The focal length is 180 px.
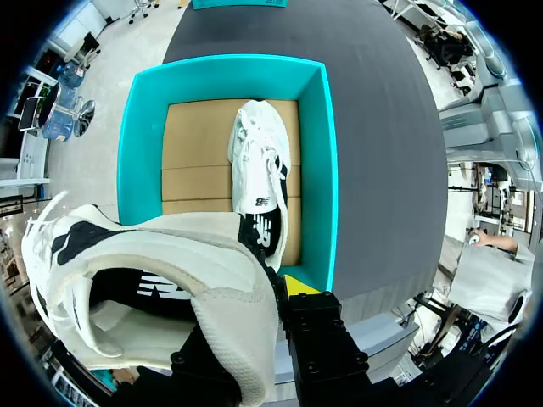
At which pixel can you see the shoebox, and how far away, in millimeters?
[135, 161], 210 millimeters

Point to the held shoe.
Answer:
(144, 279)

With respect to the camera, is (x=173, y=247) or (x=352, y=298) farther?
(x=352, y=298)

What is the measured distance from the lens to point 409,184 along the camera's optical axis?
40.5 cm

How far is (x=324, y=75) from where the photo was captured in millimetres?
203

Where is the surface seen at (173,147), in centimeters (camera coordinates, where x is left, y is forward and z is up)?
(19.3, 30.7, 12.2)

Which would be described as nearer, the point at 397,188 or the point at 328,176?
the point at 328,176

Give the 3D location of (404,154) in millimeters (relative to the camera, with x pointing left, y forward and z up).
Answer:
(-385, 393, 153)

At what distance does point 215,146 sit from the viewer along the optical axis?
321 millimetres

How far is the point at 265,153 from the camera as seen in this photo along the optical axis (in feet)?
0.80

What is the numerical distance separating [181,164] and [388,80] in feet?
2.08

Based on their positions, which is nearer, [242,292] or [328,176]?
[242,292]

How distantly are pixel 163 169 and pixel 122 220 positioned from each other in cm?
15.7

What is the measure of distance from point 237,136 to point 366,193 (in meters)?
0.32

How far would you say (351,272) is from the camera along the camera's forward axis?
0.40m

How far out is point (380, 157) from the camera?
0.38 metres

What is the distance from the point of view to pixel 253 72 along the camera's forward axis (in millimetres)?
231

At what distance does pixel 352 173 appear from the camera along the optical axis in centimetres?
37.2

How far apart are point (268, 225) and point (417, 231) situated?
1.615 feet
